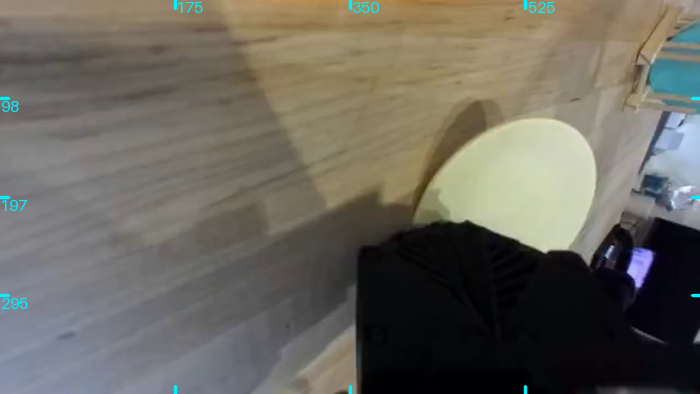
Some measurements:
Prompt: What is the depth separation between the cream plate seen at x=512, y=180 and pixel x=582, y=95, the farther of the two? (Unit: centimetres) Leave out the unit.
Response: 15.0

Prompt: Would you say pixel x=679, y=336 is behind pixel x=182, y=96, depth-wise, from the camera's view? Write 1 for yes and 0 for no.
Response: 1

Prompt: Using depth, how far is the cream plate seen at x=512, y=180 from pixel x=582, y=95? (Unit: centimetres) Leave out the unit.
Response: 21.1

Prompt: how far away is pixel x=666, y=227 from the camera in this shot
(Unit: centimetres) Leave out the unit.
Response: 229.8

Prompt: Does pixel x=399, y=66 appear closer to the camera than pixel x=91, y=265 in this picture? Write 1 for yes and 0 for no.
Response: 0

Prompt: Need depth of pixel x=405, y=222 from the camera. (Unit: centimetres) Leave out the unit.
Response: 17.8

